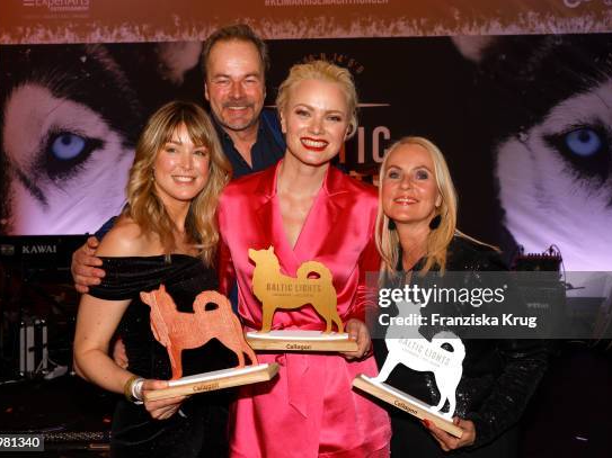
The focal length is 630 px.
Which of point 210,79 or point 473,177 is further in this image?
point 473,177

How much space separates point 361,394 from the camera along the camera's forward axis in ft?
6.71

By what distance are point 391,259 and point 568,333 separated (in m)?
5.78

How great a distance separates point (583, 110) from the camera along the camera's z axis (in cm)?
700

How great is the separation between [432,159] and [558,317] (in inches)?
217

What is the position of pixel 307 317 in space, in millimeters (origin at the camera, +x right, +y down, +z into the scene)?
(4, 298, 2112)

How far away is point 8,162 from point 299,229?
21.1 feet

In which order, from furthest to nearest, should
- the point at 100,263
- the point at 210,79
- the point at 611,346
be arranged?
1. the point at 611,346
2. the point at 210,79
3. the point at 100,263

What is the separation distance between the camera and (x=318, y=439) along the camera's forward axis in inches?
79.3

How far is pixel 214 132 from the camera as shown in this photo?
6.98 ft

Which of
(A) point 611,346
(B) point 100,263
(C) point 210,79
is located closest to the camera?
(B) point 100,263

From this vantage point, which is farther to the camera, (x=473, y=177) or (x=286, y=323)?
(x=473, y=177)

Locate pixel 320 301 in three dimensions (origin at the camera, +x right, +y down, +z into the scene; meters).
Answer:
(0.05, 0.23, 1.98)

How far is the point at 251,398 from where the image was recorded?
2.07m

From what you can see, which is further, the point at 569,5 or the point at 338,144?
the point at 569,5

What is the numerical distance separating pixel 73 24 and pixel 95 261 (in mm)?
6288

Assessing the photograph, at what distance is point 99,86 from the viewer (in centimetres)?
733

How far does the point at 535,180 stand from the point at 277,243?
18.6 feet

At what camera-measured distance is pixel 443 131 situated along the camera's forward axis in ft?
23.3

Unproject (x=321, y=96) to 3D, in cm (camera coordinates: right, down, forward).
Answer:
(5, -43, 206)

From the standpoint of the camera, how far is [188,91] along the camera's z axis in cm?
718

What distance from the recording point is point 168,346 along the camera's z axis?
71.1 inches

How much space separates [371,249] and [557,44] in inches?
230
